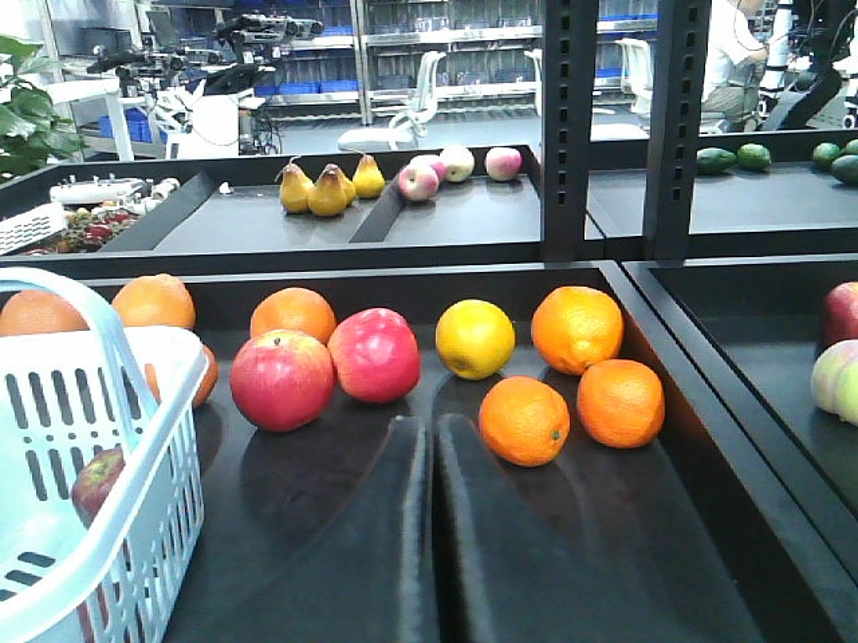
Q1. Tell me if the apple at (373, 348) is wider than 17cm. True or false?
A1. false

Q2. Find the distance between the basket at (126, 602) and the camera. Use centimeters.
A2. roughly 34.9cm

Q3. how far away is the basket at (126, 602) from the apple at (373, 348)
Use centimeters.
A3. roughly 31.0cm

